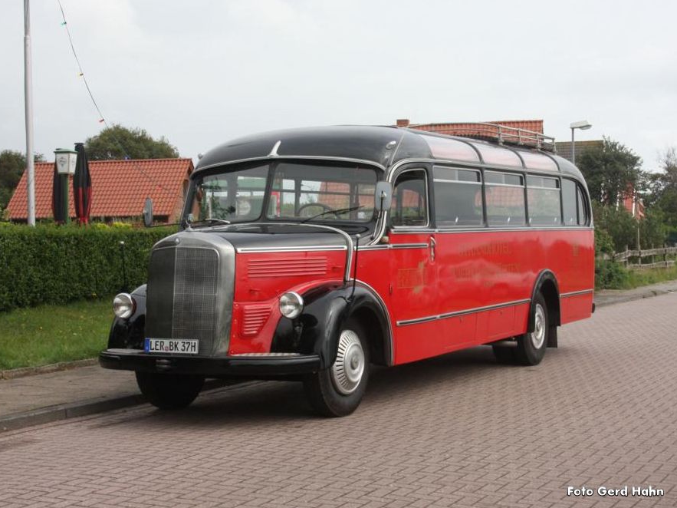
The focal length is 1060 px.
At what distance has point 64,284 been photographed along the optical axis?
17.5 meters

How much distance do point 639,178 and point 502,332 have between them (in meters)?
57.6

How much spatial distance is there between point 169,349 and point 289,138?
9.02ft

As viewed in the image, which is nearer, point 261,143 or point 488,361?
point 261,143

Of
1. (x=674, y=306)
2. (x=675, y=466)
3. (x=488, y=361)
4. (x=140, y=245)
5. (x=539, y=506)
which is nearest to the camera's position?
(x=539, y=506)

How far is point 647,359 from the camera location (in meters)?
14.4

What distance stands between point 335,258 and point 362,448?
2.23m

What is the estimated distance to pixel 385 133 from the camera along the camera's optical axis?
1104 centimetres

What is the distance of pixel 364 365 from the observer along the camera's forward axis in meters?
10.0

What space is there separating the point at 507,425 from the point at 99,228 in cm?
1110

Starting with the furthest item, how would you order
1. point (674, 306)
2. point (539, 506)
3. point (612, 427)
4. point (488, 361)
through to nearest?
point (674, 306) > point (488, 361) > point (612, 427) > point (539, 506)

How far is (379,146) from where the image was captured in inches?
424

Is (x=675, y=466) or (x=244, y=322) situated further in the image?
(x=244, y=322)

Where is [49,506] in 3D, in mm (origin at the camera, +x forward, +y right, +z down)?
(6356, -1730, 1513)

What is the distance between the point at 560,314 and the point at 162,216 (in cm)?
3565

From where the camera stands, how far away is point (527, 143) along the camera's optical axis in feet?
50.1

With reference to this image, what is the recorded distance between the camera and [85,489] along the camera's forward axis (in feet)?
22.4

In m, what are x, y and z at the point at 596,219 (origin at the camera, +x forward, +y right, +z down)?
(37.69, 9.25, -1.25)

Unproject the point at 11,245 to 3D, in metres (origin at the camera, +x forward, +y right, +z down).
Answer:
(16.28, -5.00, -0.12)

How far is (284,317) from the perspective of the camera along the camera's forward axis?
927 centimetres

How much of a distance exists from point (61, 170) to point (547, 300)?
11370mm

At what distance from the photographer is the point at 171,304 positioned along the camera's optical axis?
30.6ft

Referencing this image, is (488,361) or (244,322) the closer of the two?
(244,322)
